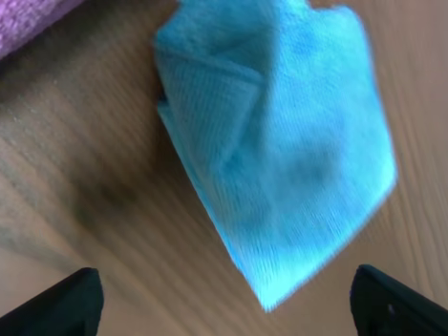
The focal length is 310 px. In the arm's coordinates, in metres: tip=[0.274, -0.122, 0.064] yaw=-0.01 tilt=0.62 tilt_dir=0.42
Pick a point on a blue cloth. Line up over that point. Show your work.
Blue cloth: pixel (272, 115)
Going straight down, the gripper lands at: (137, 212)
Gap right in the picture: about 0.057 m
Gap up in the picture: about 0.049 m
Picture right, in the arm's axes = (cos(yaw), sin(yaw)) = (cos(-0.01), sin(-0.01)) = (1.000, -0.010)
Picture up, in the arm's axes = (-sin(yaw), cos(yaw)) = (0.010, 1.000)
Move = gap right * picture right + gap up * picture up = 0.057 * (1.000, -0.010) + 0.049 * (0.010, 1.000) = (0.057, 0.048) m
New position = tip + move = (0.274, -0.122) + (0.057, 0.048) = (0.331, -0.074) m
Distance to move = sqrt(0.057^2 + 0.048^2) = 0.075 m
Lined up before the move (within 0.02 m)? 0.075 >= 0.02, so no
